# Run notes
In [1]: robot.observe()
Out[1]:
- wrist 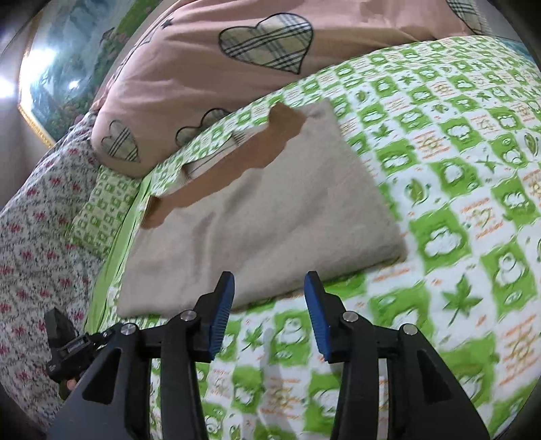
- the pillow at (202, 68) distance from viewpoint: 37.2 cm
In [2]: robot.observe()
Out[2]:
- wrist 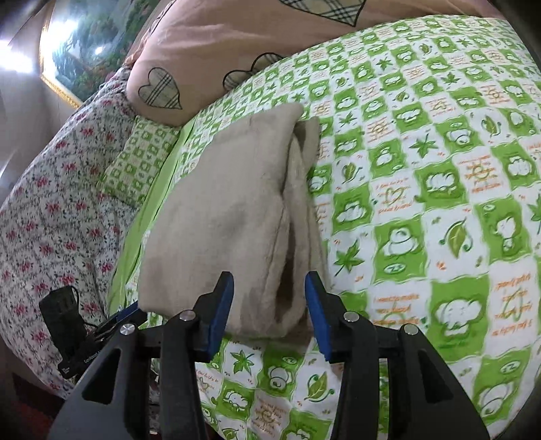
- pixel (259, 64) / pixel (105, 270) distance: 77.0 cm
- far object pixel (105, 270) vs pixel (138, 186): pixel (138, 186)
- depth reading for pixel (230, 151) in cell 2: 25.8 cm
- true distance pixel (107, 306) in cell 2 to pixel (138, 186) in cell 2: 43.4 cm
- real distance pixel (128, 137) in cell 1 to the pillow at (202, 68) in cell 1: 36.4 cm
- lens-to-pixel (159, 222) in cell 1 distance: 38.3 cm
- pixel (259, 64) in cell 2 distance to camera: 42.7 cm
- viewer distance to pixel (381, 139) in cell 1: 19.2 cm
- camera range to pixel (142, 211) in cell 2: 58.6 cm
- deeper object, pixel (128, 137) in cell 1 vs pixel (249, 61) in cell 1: pixel (128, 137) in cell 1
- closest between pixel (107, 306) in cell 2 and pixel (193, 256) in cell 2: pixel (193, 256) in cell 2
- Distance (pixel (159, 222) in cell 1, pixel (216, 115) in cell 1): 30.9 cm
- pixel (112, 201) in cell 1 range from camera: 63.6 cm
